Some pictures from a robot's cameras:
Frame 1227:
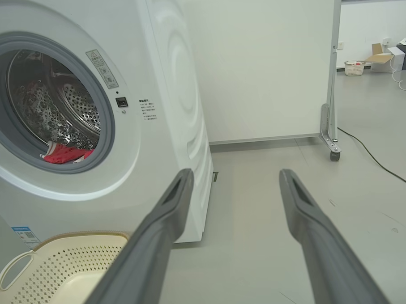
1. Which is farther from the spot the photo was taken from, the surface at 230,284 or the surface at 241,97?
surface at 241,97
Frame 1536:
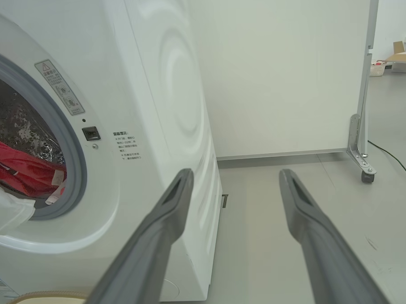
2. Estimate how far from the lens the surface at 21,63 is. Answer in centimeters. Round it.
32
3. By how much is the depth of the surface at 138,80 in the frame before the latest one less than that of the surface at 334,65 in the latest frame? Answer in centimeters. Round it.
31
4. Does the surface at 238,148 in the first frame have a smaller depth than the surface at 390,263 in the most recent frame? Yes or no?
No.
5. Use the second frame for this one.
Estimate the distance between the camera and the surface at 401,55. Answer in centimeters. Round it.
261
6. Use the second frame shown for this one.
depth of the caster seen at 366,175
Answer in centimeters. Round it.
76
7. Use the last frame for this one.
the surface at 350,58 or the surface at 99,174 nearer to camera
surface at 99,174
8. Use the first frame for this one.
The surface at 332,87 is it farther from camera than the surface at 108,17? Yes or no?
Yes.
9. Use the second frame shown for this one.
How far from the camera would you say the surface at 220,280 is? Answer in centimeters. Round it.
57
